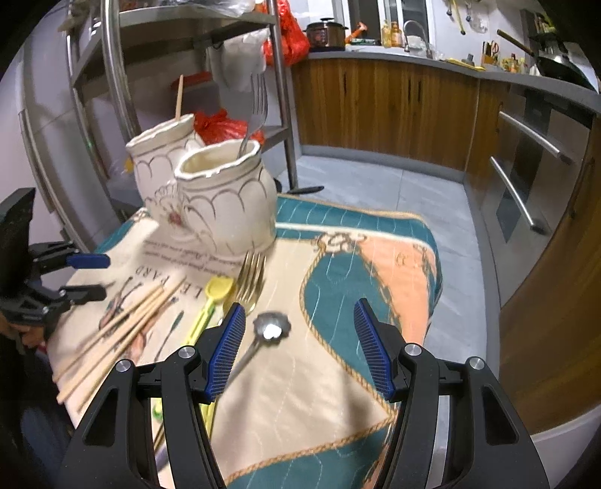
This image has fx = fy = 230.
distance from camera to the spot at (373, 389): 126 mm.
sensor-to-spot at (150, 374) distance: 64 mm.
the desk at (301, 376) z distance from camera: 139 mm.
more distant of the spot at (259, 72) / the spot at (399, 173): The spot at (399, 173).
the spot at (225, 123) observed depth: 560 mm.
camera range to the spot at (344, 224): 243 mm.
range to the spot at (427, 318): 167 mm.
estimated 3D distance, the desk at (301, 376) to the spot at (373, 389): 49 mm.
